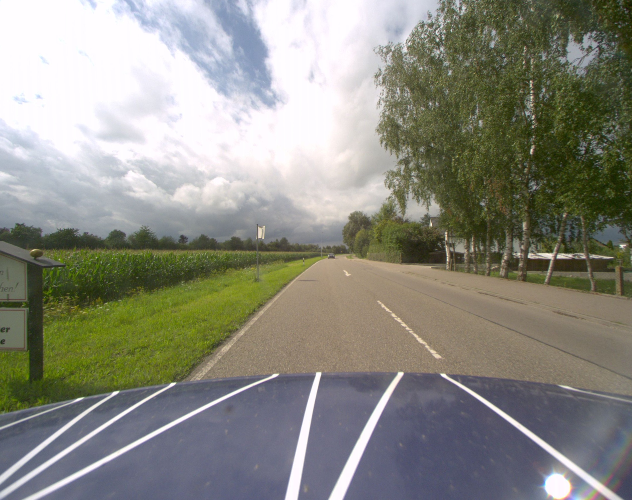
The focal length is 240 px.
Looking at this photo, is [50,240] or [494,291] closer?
[494,291]

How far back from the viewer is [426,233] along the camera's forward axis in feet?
80.3

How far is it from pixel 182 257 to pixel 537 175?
1804 cm

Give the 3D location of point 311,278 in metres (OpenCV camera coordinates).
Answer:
(-0.24, 1.73, 14.65)

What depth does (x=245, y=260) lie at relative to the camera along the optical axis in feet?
86.0

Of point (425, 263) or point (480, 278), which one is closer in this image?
point (480, 278)

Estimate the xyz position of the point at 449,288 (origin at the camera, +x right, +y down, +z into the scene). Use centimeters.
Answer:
(554, 157, 993)

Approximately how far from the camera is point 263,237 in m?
13.2

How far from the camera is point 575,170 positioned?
22.6 feet

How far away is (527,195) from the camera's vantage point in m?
9.65

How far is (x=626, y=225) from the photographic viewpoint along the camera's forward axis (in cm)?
632

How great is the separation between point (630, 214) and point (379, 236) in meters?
27.2

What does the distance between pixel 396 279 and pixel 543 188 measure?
282 inches

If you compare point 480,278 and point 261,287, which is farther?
point 480,278

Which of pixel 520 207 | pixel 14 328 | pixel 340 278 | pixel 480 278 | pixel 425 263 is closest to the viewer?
pixel 14 328

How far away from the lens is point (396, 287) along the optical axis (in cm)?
1035

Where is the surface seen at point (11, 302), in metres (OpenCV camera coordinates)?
(-3.48, 0.60, 2.82)

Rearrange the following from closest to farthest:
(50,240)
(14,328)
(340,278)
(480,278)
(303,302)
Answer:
(14,328), (303,302), (480,278), (340,278), (50,240)

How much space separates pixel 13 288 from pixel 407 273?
15468 mm

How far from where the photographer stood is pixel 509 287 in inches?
363

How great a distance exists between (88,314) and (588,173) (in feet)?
48.9

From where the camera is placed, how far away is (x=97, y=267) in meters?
9.04

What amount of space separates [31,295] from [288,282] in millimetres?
9811
